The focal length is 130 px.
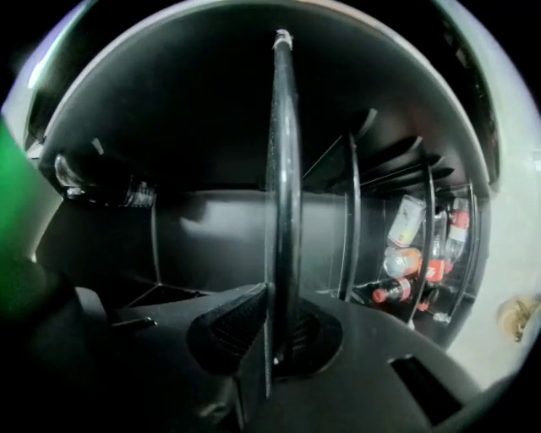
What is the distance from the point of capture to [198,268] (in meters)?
0.309

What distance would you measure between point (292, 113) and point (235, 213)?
274 mm

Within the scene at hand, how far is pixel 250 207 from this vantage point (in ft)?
1.042

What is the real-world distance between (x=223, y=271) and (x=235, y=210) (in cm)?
16.7

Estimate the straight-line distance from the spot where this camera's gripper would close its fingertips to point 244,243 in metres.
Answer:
0.219

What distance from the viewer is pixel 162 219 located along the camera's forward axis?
30.7 centimetres

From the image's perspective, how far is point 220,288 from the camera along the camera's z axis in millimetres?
311

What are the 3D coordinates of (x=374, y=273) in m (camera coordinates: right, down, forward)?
(0.338, 0.180, 0.328)

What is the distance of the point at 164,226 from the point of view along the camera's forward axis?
307mm

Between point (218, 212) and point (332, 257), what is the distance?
0.326 metres

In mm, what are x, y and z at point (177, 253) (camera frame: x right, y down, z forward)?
(-266, 99, 308)

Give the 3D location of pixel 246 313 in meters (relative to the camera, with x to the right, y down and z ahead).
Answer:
(-0.017, 0.067, 0.077)

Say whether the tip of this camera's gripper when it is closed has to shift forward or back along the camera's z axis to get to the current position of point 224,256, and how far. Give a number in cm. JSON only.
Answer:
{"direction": "forward", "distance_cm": 20.7}

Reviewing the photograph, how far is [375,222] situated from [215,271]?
0.489m

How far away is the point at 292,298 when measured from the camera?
0.068m

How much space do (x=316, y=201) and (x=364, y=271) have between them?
0.883ft

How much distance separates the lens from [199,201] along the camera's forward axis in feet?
1.025

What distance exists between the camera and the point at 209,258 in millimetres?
311

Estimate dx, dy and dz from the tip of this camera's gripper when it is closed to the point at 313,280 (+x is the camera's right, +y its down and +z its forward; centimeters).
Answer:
(12.1, 11.5, 20.9)

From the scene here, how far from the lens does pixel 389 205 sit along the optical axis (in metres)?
0.320

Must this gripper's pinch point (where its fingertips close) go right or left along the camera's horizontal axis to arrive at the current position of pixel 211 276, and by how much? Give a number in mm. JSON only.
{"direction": "left", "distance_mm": 154}

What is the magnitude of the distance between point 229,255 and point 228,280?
0.227 ft
